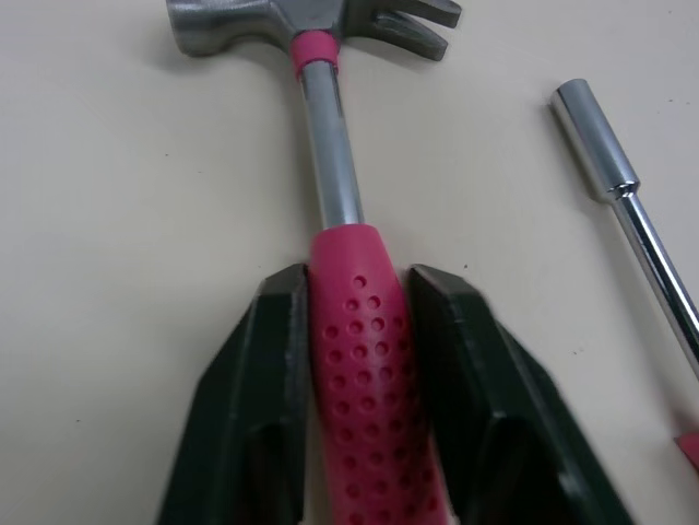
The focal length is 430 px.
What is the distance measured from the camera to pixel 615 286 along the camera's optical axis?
11.4 cm

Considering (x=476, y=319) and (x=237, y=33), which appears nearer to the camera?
(x=476, y=319)

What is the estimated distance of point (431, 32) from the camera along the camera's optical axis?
127 millimetres

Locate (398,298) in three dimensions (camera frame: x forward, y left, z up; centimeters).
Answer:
(8.7, -1.0, -0.7)

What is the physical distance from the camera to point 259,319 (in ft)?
0.22

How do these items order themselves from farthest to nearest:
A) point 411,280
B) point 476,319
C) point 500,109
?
point 500,109
point 411,280
point 476,319

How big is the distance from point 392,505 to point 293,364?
0.110ft

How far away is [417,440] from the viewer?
77 mm

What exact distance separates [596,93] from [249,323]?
134 mm

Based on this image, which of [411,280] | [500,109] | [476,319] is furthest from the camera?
[500,109]

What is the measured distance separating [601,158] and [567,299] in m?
0.04

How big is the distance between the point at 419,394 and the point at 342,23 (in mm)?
98

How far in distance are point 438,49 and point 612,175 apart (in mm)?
61

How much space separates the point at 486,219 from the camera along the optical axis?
0.397 feet

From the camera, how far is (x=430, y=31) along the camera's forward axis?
12.7 centimetres

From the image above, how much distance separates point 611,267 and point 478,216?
38mm

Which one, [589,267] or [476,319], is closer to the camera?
[476,319]

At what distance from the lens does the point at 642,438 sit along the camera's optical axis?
101 millimetres

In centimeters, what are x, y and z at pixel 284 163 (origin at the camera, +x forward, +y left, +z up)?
(11.9, 1.8, 2.7)

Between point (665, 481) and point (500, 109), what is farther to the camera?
point (500, 109)

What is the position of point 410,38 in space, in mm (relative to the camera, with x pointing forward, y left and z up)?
(126, -18, 66)

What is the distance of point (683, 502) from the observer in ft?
0.32

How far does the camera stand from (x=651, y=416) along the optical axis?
10.2 cm
